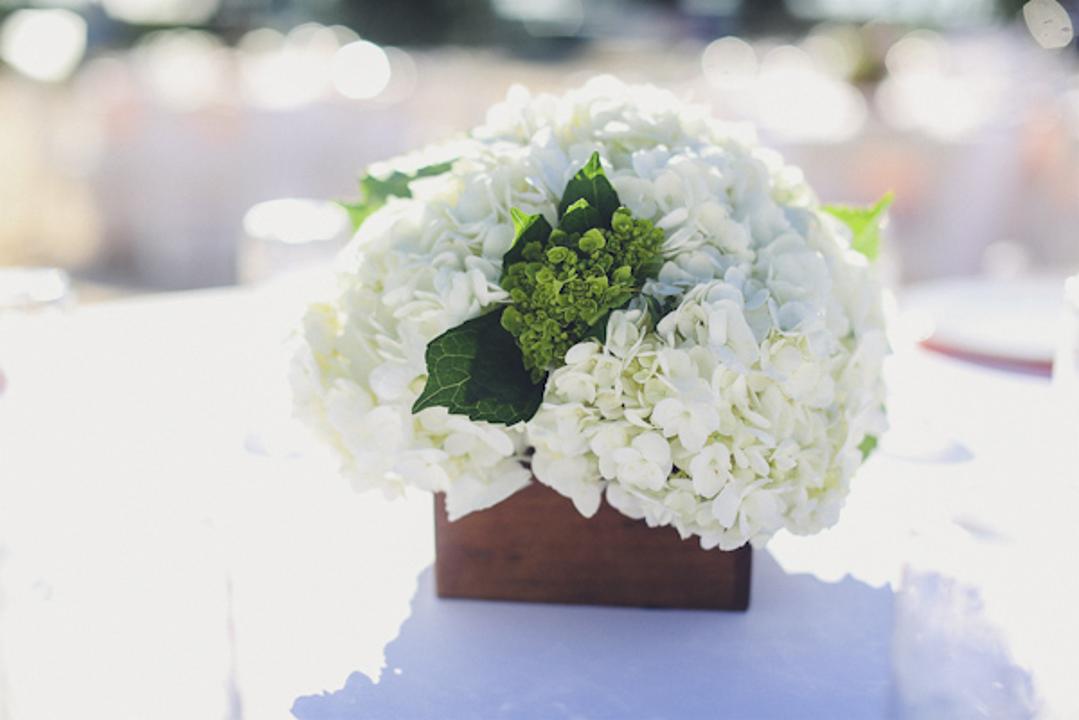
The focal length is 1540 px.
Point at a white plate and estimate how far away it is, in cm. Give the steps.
Position in the image: (991, 319)
Endpoints: (901, 306), (1058, 326)
Apparent size = √((1058 − 901)² + (326 − 306)²) = 158 px
Actual size ≈ 11.5 cm
Distance from the camera = focal length × actual size / apparent size = 1540 × 11.5 / 158 = 112.1 cm
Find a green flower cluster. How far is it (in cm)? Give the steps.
Position in the image: (574, 285)
Endpoints: (515, 337), (650, 222)
Apparent size = √((650 − 515)² + (337 − 222)²) = 177 px
Actual size ≈ 7.2 cm
Distance from the camera = focal length × actual size / apparent size = 1540 × 7.2 / 177 = 62.6 cm
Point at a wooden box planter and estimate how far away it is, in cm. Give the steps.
Position in the image: (579, 558)
Endpoints: (436, 540), (749, 576)
Apparent size = √((749 − 436)² + (576 − 540)²) = 315 px
Actual size ≈ 14.5 cm
Distance from the camera = focal length × actual size / apparent size = 1540 × 14.5 / 315 = 70.9 cm
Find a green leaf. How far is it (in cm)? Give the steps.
Position in the image: (481, 373)
Endpoints: (428, 348), (540, 404)
Apparent size = √((540 − 428)² + (404 − 348)²) = 125 px
Actual size ≈ 5.1 cm
Distance from the camera = focal length × actual size / apparent size = 1540 × 5.1 / 125 = 62.8 cm
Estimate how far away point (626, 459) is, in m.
0.631
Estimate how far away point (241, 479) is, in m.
0.852
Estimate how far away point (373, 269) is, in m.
0.670
